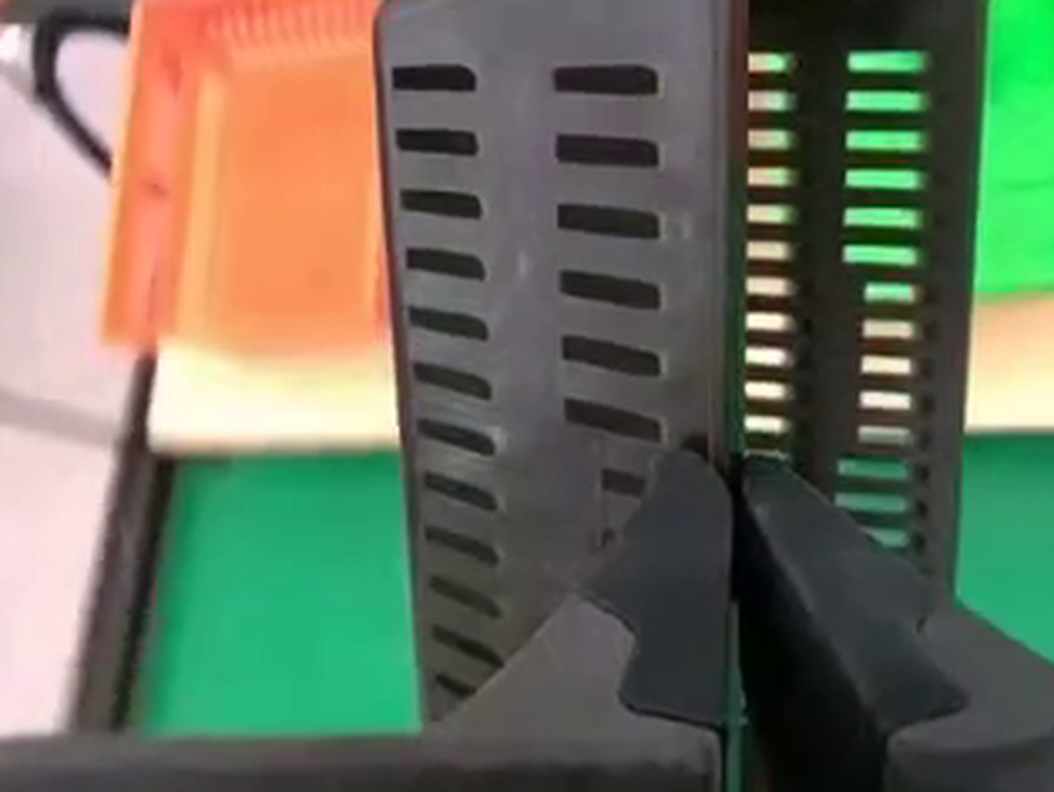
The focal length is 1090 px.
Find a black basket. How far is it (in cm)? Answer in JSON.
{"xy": [683, 85], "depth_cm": 10.5}
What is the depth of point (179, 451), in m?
0.479
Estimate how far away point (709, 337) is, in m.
0.108
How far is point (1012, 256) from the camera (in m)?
0.387
